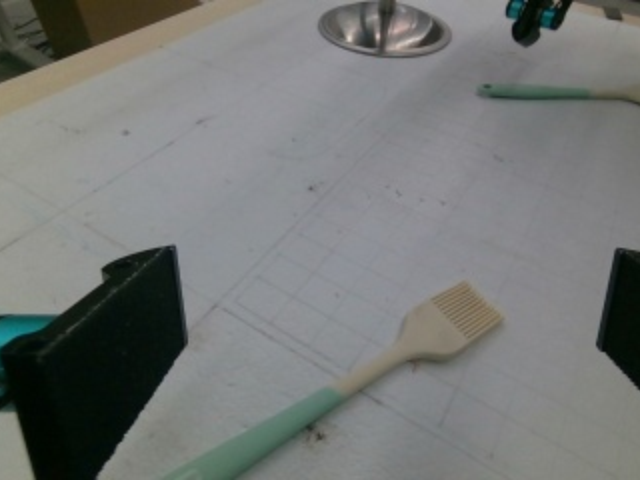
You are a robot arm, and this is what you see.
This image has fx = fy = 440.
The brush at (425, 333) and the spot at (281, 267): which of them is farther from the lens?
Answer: spot at (281, 267)
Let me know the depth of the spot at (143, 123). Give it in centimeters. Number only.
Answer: 34.8
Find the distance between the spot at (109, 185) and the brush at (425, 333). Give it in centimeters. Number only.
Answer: 22.5
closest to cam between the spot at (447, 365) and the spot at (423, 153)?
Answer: spot at (447, 365)
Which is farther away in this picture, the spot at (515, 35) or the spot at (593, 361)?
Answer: spot at (515, 35)
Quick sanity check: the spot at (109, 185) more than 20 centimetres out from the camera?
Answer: yes
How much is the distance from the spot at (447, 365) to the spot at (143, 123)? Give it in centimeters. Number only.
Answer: 28.8
